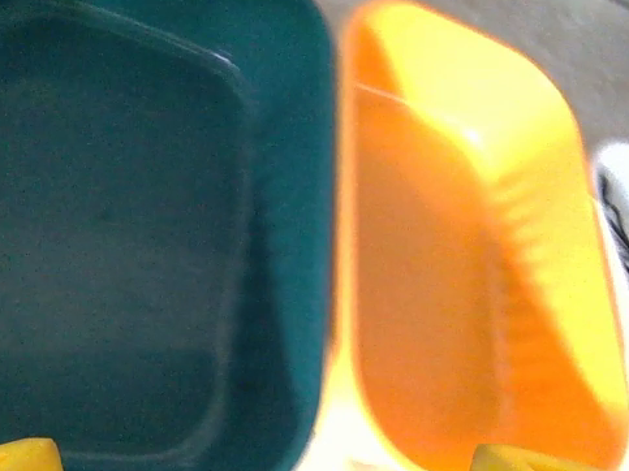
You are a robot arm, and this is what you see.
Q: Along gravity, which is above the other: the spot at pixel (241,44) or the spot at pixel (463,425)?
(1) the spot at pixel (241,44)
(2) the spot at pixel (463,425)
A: (1) the spot at pixel (241,44)
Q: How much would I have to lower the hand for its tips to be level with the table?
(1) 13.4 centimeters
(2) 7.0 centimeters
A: (1) 13.4 centimeters
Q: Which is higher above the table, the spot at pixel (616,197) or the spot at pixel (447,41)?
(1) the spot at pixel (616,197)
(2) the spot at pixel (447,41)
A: (2) the spot at pixel (447,41)
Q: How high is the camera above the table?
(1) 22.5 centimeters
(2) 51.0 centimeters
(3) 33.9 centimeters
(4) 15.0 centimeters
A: (1) 22.5 centimeters
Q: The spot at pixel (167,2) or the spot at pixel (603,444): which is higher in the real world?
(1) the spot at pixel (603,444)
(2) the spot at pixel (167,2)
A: (1) the spot at pixel (603,444)
